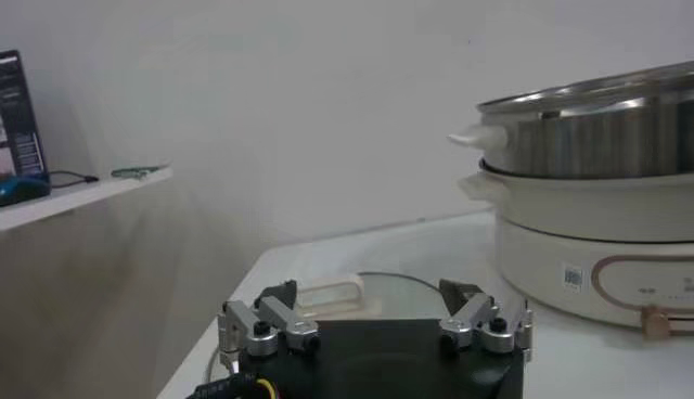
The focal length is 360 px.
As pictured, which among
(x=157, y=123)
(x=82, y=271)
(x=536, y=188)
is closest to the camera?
(x=536, y=188)

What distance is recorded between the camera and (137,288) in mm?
823

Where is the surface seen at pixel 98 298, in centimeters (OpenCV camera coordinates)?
(-60.0, 22.7, 83.8)

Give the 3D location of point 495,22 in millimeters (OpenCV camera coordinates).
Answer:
(260, -324, 635)

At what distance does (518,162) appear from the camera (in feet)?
1.170

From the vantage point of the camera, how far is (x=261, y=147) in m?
0.723

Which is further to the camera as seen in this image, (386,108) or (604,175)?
(386,108)

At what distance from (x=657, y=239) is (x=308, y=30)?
610 millimetres

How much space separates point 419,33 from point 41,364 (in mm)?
1184

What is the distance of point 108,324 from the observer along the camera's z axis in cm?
85.3

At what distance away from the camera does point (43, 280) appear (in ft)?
2.749

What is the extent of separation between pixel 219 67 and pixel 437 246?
53.2 cm

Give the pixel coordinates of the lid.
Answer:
(369, 287)

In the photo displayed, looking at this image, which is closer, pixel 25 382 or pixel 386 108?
pixel 386 108

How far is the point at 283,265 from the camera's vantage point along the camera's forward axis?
646 millimetres

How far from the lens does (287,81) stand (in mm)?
687

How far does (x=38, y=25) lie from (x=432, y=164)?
0.828m

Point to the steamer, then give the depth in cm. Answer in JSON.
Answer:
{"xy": [607, 129], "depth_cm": 28.2}

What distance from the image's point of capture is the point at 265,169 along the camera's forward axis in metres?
0.733
